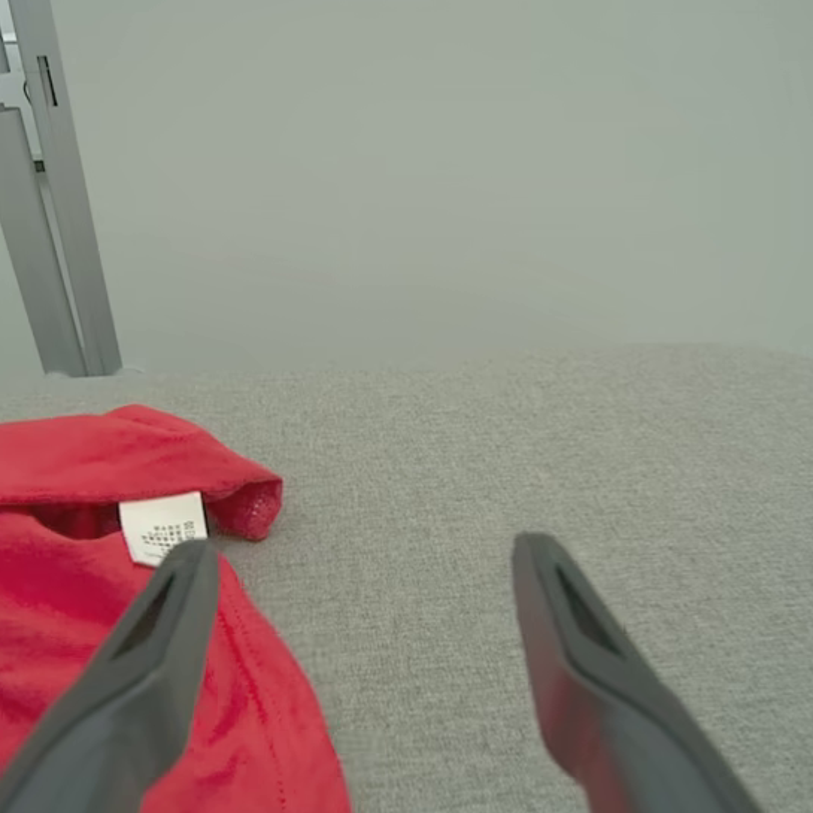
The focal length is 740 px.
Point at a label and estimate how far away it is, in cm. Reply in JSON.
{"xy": [161, 522], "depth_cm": 23.5}
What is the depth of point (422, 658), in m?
0.223
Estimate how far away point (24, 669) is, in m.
0.202
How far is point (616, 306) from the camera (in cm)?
70.8
